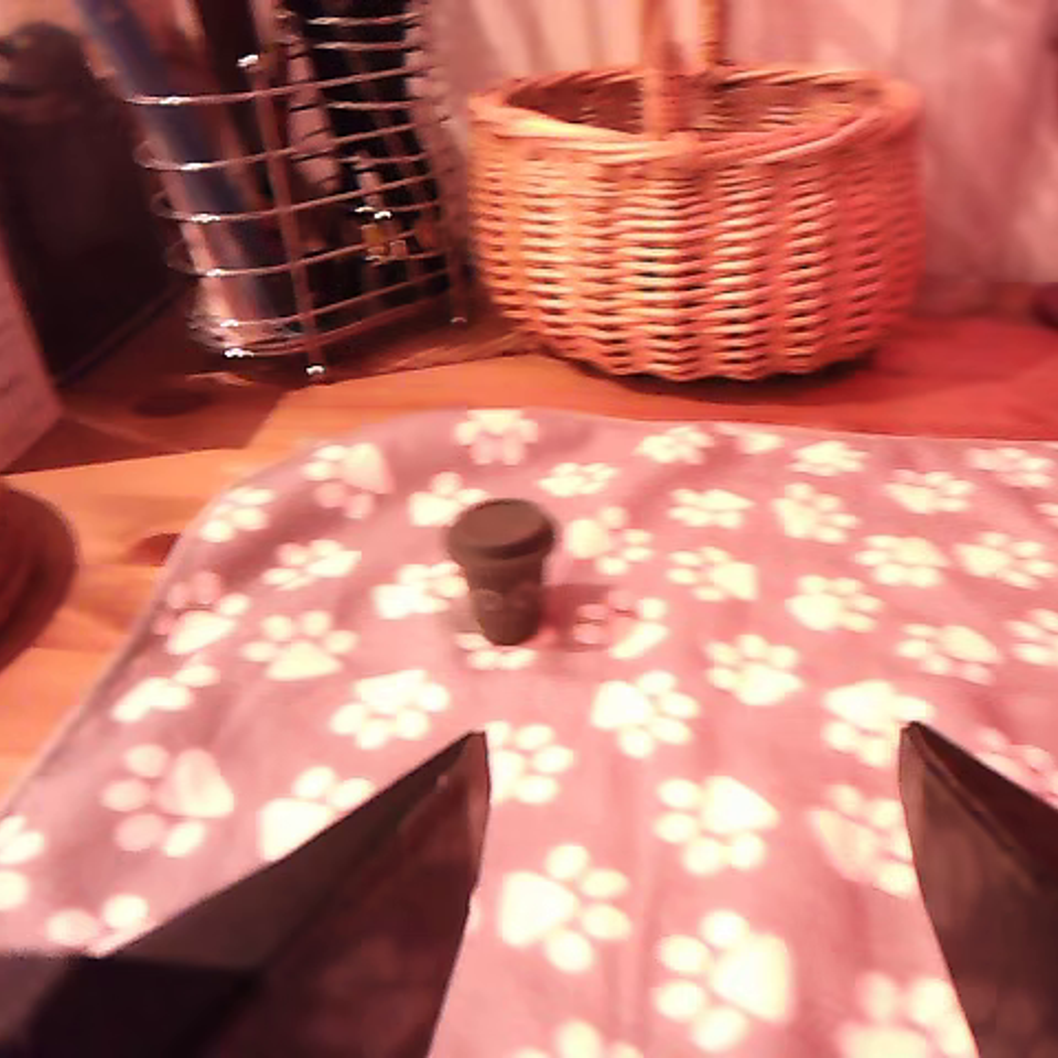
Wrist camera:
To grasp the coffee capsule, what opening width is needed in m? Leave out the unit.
0.027
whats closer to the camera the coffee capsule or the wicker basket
coffee capsule
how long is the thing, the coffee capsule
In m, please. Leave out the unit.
0.046
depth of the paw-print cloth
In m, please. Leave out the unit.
0.321
